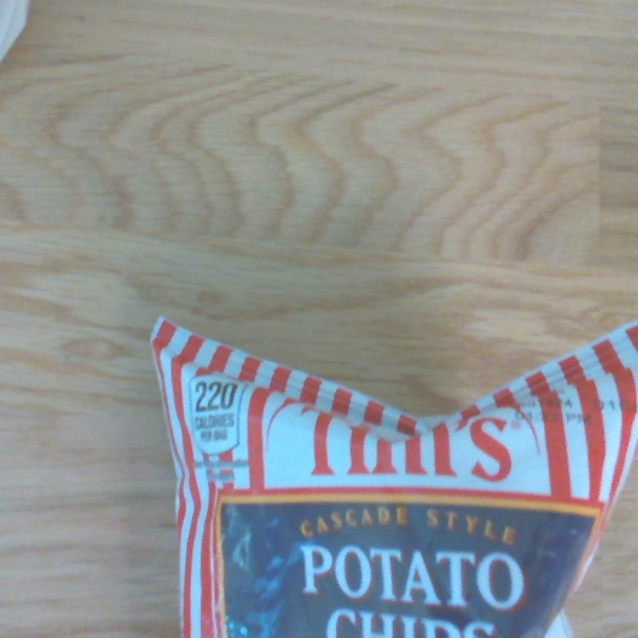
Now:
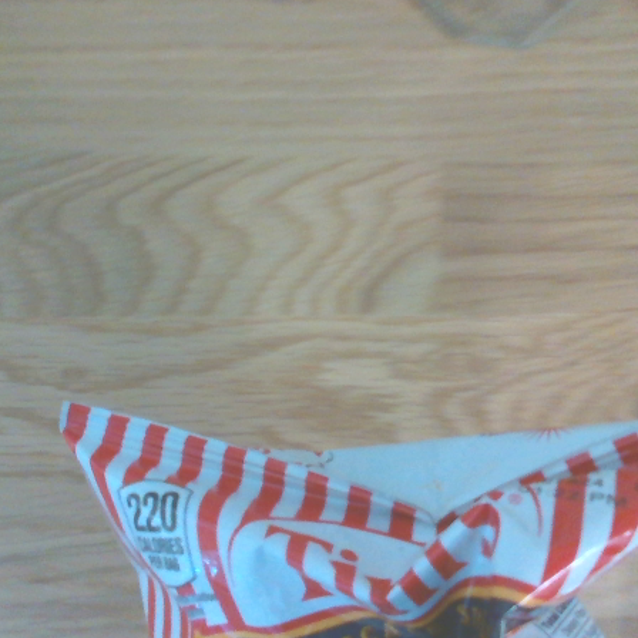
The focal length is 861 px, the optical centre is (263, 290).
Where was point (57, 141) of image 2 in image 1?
[204, 50]
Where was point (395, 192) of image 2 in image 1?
[550, 134]
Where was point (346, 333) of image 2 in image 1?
[495, 278]
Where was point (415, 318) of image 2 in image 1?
[567, 267]
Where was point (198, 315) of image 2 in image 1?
[341, 246]
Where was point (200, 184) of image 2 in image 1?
[349, 108]
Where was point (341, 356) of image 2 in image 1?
[488, 302]
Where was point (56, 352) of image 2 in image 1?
[191, 273]
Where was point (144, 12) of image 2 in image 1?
out of view
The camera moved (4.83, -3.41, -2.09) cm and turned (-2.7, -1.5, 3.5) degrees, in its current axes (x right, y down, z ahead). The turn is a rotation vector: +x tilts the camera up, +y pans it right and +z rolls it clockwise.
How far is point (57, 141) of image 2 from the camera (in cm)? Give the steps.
In image 1: (204, 50)
Lens distortion: small
Without the rotation = (204, 50) rotated by (2.7, 1.5, -3.5) degrees = (210, 10)
Shift in x = 210 - 57 = 153 px
Pixels from centre = 210 - 263 = -53 px
Depth = (focal length × move right - pixels from centre × move ahead) / shift = (861 × 4.83 - (-53) × (-2.09)) / 153 = (4158.63 - 110.77) / 153 = 4047.86 / 153 = 26.5 cm
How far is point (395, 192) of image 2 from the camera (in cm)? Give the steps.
In image 1: (550, 134)
Lens distortion: small
Without the rotation = (550, 134) rotated by (2.7, 1.5, -3.5) degrees = (567, 72)
Shift in x = 567 - 395 = 172 px
Pixels from centre = 567 - 263 = 304 px
Depth = (focal length × move right - pixels from centre × move ahead) / shift = (861 × 4.83 - 304 × (-2.09)) / 172 = (4158.63 - (-635.36)) / 172 = 4793.99 / 172 = 27.9 cm
